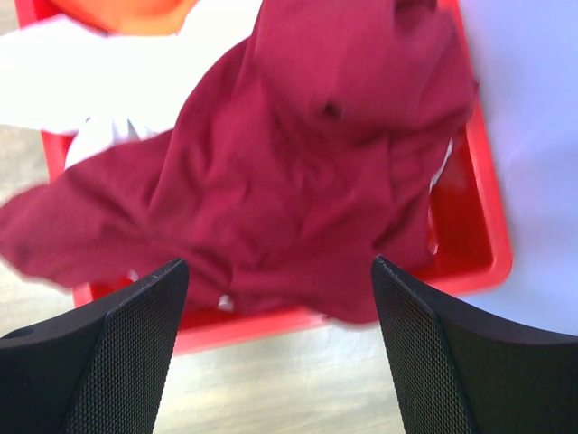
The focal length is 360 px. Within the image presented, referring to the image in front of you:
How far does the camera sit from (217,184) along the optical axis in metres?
0.221

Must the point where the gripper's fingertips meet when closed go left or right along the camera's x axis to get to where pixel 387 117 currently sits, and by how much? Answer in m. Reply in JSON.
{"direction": "right", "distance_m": 0.050}

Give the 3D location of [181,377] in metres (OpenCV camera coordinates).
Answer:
(-0.098, 0.140, 0.312)

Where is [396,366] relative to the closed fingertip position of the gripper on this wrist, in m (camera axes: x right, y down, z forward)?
(0.042, 0.030, -0.030)

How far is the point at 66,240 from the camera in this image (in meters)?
0.219

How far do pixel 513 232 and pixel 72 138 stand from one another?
0.308 meters

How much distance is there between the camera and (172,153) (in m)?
0.212

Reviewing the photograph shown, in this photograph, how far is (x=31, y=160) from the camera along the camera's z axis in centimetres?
31.6

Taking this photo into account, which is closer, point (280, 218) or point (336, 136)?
point (336, 136)

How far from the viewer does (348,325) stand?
222mm

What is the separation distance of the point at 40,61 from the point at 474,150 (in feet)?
0.958

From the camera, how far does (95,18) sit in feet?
0.866

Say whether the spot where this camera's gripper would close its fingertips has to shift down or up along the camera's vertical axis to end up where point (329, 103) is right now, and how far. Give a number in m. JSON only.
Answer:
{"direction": "up", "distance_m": 0.066}

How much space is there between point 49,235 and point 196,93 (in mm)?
125

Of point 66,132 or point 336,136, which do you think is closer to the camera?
point 336,136

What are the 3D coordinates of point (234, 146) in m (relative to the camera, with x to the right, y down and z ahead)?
(-0.034, -0.044, 0.212)

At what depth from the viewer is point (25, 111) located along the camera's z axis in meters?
0.221

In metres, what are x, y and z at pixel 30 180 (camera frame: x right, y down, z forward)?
(-0.235, -0.035, 0.316)

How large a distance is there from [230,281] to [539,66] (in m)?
0.220

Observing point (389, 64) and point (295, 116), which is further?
point (295, 116)

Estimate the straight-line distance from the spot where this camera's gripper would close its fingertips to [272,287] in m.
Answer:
0.081

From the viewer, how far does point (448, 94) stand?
0.601 ft

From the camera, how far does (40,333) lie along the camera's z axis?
0.075 metres

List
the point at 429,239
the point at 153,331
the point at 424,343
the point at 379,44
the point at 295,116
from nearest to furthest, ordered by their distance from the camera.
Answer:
the point at 424,343 < the point at 153,331 < the point at 379,44 < the point at 295,116 < the point at 429,239

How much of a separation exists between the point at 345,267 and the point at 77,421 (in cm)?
16.8

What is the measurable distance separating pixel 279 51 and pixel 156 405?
15.6 cm

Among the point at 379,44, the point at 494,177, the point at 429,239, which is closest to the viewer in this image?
the point at 379,44
